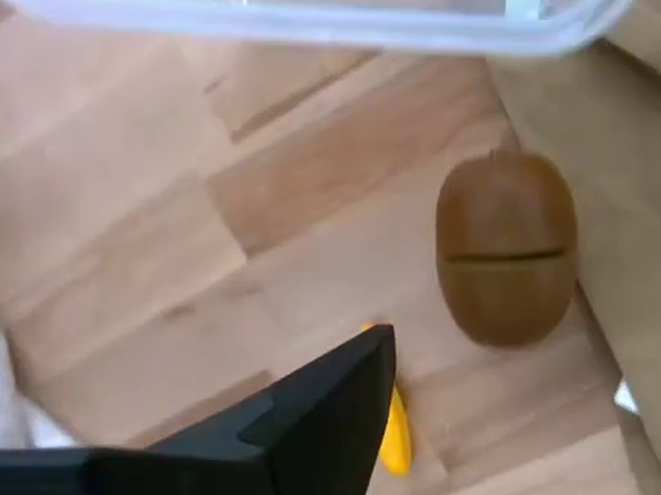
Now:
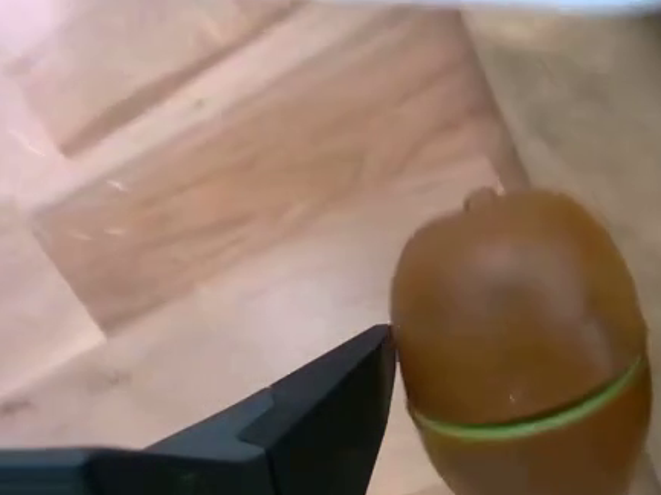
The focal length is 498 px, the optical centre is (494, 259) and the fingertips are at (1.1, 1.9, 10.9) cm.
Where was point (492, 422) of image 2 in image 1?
[485, 257]
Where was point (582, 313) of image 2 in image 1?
[539, 214]
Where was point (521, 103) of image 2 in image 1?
[518, 105]
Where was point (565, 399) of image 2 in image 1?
[527, 250]
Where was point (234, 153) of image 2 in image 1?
[340, 137]
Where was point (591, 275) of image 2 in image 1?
[547, 195]
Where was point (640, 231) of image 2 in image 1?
[590, 181]
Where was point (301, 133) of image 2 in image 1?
[381, 125]
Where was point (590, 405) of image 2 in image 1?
[540, 259]
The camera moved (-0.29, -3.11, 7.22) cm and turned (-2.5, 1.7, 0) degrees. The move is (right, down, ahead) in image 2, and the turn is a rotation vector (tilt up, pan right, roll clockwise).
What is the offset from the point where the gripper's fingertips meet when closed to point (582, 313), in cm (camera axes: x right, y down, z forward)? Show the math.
Match in image 1: (539, 214)
Lens distortion: small
Corrected for the turn = (539, 214) rotated by (2.5, -1.7, 0) degrees = (524, 192)
Parallax in y = 192 - 313 = -121 px
Pixels from centre = 192 - 259 = -67 px
Depth = (focal length × move down - pixels from centre × move ahead) / parallax = (498 × (-3.11) - (-67) × 7.22) / (-121) = (-1548.78 - (-483.74)) / (-121) = -1065.04 / (-121) = 8.8 cm
Right of the camera = (x - centre x) × depth / focal length = (582 - 494) × 8.8 / 498 = 1.6 cm
Down from the camera = (y - centre y) × depth / focal length = (313 - 259) × 8.8 / 498 = 1.0 cm
Offset = (right, down, depth) - fingertips = (1.6, 1.0, 8.8) - (1.1, 1.9, 10.9) = (0.5, -0.9, -2.1) cm
Would closing now pinch that exact spot? maybe
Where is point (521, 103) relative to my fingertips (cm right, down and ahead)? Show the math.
Match in image 1: (518, 105)
Lens distortion: small
Corrected for the turn = (518, 105) rotated by (2.5, -1.7, 0) degrees = (503, 81)
Parallax in y = 81 - 103 = -22 px
Pixels from centre = 81 - 259 = -178 px
Depth = (focal length × move down - pixels from centre × move ahead) / parallax = (498 × (-3.11) - (-178) × 7.22) / (-22) = (-1548.78 - (-1285.16)) / (-22) = -263.62 / (-22) = 12.0 cm
Right of the camera = (x - centre x) × depth / focal length = (521 - 494) × 12.0 / 498 = 0.7 cm
Down from the camera = (y - centre y) × depth / focal length = (103 - 259) × 12.0 / 498 = -3.8 cm
Offset = (right, down, depth) - fingertips = (0.7, -3.8, 12.0) - (1.1, 1.9, 10.9) = (-0.4, -5.7, 1.1) cm
Would closing now pinch that exact spot? no
